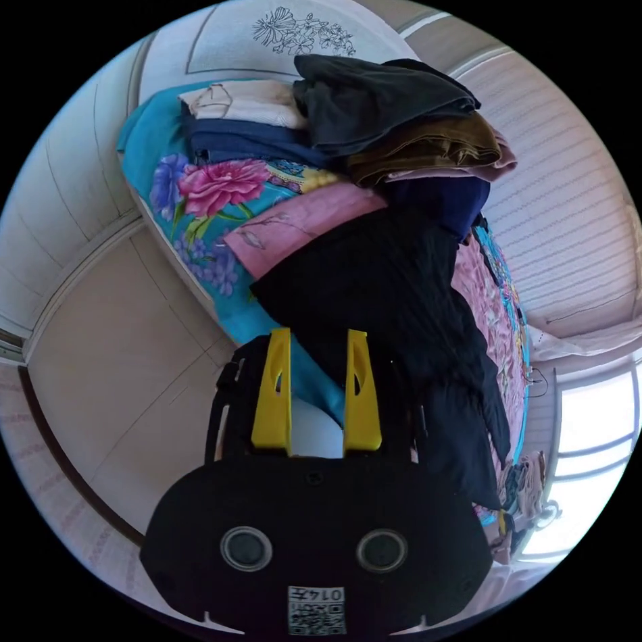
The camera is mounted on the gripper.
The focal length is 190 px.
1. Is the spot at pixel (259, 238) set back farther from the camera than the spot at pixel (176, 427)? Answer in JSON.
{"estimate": false}
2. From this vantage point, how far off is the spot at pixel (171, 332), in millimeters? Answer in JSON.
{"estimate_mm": 587}
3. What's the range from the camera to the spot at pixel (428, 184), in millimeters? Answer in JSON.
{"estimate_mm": 234}
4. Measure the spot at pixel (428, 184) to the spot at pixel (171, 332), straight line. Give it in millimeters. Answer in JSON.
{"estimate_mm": 859}
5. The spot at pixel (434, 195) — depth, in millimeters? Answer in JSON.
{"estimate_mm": 240}
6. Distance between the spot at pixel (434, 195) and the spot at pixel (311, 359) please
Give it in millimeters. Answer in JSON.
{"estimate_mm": 318}
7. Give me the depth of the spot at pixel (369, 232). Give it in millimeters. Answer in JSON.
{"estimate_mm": 209}
